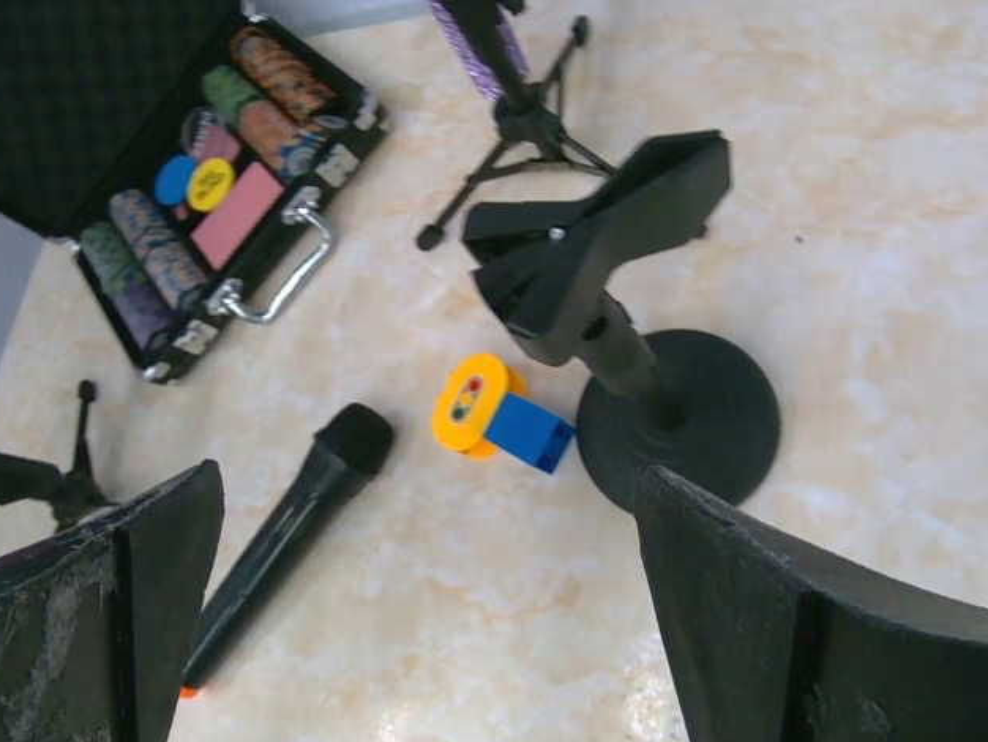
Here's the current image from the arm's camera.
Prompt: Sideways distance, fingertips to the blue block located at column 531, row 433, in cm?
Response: Roughly 5.3 centimeters to the right for the blue block located at column 531, row 433.

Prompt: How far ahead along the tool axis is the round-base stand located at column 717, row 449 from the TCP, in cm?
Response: The round-base stand located at column 717, row 449: 12.3 centimeters.

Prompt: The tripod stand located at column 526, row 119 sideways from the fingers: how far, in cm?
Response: My estimate is 5.3 centimeters to the right.

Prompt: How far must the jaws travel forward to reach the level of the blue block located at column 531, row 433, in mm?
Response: About 150 millimeters, forward only.

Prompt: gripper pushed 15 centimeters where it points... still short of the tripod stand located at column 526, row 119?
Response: Yes.

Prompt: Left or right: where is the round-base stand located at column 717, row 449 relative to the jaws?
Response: Right.

